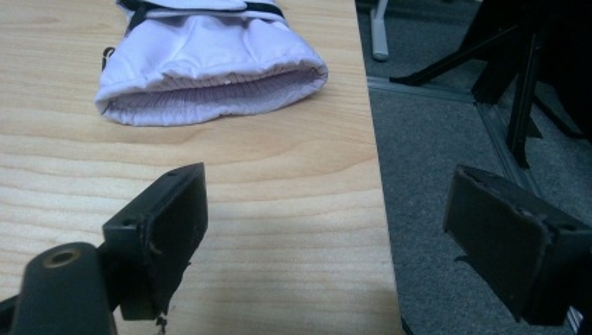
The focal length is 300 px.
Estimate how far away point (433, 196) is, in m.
0.916
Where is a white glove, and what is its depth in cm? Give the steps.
Position in the image: (210, 59)
Endpoints: (106, 62), (323, 62)
Size in pixels = 323 - 106 = 217 px
True size ≈ 11.0 cm
Depth = focal length × true size / size in pixels = 300 × 11.0 / 217 = 15.2 cm
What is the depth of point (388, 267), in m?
0.120
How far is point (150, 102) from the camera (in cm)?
14.9
